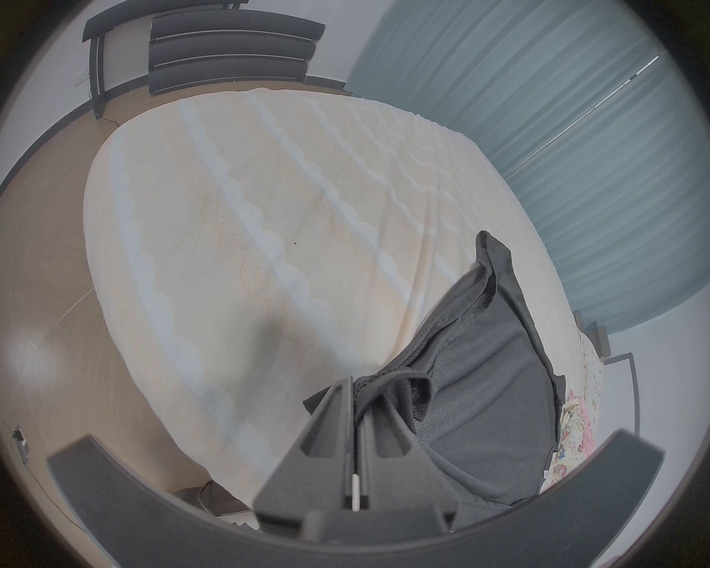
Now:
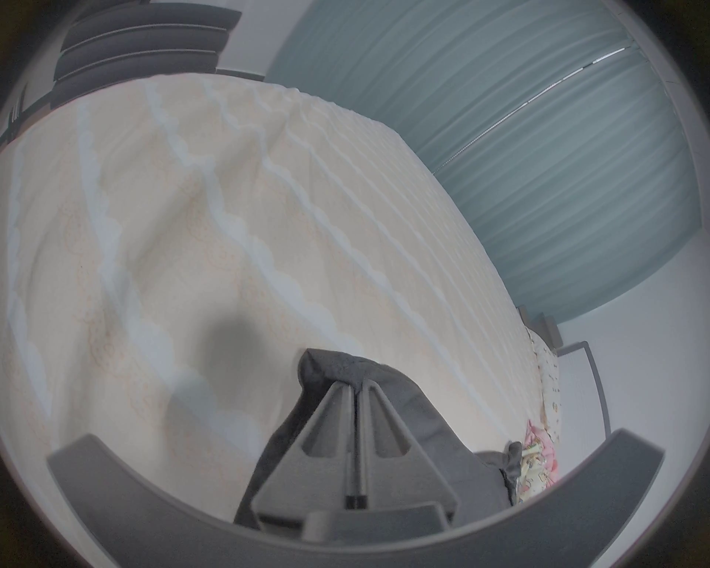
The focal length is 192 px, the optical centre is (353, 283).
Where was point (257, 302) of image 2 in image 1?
[464, 221]
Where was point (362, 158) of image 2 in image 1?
[467, 169]
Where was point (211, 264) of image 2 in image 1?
[451, 205]
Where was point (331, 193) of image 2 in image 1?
[466, 189]
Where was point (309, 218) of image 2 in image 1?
[465, 199]
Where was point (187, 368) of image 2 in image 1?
[456, 230]
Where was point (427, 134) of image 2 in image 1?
[497, 142]
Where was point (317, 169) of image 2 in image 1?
[457, 176]
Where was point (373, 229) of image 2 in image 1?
[483, 209]
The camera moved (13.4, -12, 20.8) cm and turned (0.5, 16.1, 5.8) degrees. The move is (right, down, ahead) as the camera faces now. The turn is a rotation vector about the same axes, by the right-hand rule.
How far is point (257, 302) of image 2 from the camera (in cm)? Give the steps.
In image 1: (464, 221)
Lens distortion: too large to triangulate
Depth ≈ 9.8 cm
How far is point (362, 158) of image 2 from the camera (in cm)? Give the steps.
In image 1: (467, 169)
Lens distortion: too large to triangulate
Depth ≈ 29.7 cm
